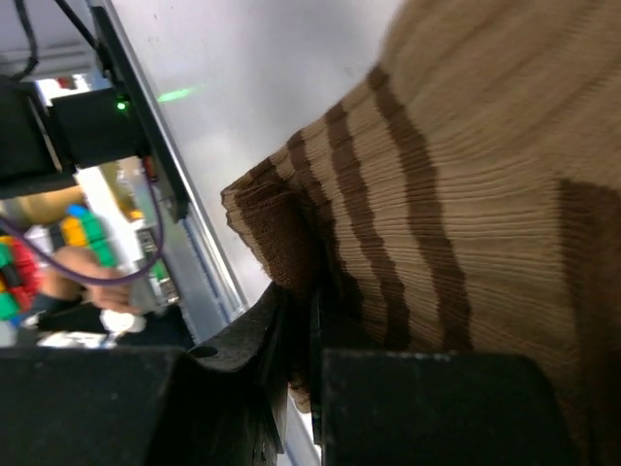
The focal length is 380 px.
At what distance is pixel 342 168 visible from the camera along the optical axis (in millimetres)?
97

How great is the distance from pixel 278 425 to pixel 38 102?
33.6 centimetres

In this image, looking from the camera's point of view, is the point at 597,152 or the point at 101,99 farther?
the point at 101,99

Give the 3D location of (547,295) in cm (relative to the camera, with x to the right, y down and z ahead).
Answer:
(3.8, 1.1, 6.3)

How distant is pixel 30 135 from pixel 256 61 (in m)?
0.251

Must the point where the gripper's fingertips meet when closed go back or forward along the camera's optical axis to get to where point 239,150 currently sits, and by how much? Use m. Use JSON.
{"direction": "forward", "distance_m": 0.034}

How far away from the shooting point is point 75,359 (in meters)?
0.033

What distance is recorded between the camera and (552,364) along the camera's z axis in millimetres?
68

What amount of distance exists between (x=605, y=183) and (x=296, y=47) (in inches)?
3.50

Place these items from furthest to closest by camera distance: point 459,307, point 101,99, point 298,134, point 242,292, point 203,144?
1. point 101,99
2. point 242,292
3. point 203,144
4. point 298,134
5. point 459,307

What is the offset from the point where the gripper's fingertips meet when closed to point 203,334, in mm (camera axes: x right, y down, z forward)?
(-187, 154, 486)

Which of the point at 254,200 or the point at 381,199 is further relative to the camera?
the point at 254,200

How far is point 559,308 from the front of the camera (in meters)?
0.063

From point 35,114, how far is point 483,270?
0.353m

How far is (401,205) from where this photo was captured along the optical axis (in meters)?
0.083

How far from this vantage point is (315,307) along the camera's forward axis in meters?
0.101

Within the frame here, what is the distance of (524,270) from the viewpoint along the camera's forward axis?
0.064 m

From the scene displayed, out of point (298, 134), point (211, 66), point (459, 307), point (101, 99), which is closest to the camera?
point (459, 307)

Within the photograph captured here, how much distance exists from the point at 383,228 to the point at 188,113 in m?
0.185

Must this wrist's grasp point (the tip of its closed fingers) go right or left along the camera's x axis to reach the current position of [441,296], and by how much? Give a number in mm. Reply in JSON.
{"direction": "right", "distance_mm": 32}

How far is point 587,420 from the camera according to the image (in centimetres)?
6.6

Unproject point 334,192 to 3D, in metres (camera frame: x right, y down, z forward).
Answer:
(0.004, -0.010, 0.103)

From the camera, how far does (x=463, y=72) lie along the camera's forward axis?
2.32 inches

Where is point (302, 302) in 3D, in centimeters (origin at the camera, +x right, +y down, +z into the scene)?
(-0.5, 2.3, 12.2)

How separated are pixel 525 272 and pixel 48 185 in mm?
354

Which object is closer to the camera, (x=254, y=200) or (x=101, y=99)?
(x=254, y=200)

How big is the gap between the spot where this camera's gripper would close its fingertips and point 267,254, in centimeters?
2.9
